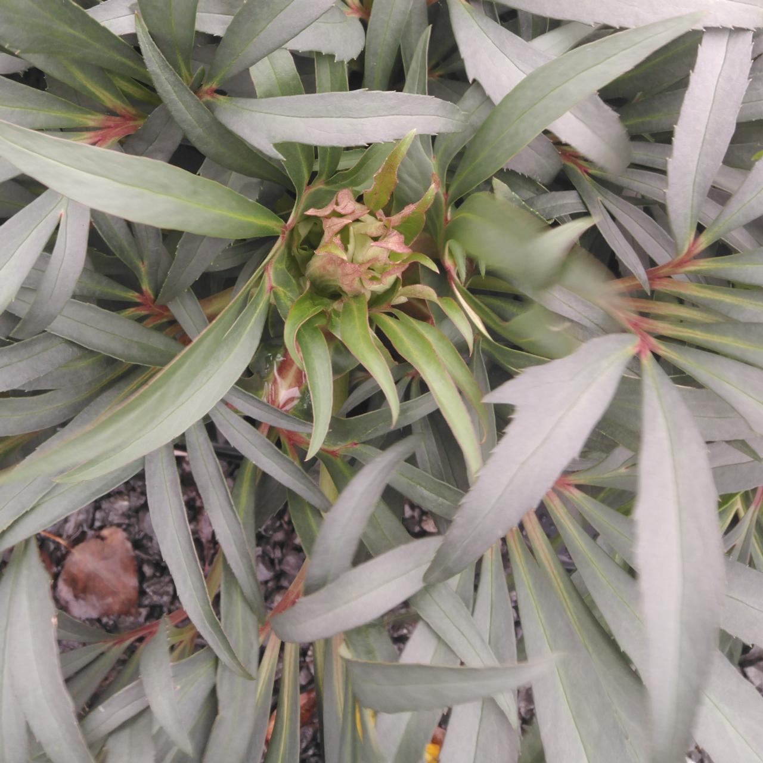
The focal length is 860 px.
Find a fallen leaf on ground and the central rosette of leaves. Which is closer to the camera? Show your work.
Fallen leaf on ground: pixel (99, 577), depth: about 53.8 cm
Central rosette of leaves: pixel (359, 250), depth: about 32.5 cm
Depths: 32.5 < 53.8
Answer: central rosette of leaves
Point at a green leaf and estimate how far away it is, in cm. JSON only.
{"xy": [555, 96], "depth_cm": 30.6}
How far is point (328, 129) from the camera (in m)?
0.313
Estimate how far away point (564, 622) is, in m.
0.359
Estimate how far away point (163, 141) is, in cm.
35.0
